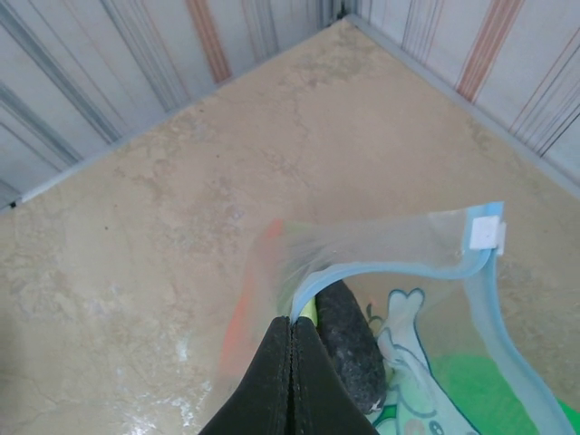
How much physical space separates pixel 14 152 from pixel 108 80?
7.25 inches

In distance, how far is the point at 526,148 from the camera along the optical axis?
0.483 m

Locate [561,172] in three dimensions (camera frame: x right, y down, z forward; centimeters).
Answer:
(35.8, -5.6, 46.3)

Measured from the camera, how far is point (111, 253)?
0.475 metres

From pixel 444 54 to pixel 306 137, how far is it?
24.4 centimetres

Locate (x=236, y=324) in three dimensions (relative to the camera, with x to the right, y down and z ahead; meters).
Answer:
(-0.059, 0.127, 0.413)

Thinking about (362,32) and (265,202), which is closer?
(265,202)

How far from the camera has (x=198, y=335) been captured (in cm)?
41.3

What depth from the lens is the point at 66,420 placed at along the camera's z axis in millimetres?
390

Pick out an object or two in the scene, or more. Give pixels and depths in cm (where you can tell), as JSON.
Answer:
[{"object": "zipper", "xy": [408, 265]}, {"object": "table", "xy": [109, 272], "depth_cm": 46.3}]

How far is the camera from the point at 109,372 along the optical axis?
1.333 ft

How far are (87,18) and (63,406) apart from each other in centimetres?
48.1

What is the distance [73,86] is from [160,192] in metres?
0.208

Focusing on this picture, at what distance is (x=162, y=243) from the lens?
47.2 centimetres

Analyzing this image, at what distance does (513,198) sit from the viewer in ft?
1.447

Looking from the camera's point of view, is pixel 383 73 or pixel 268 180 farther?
pixel 383 73

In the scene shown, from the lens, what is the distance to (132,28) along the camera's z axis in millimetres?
508

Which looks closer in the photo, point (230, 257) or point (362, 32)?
point (230, 257)
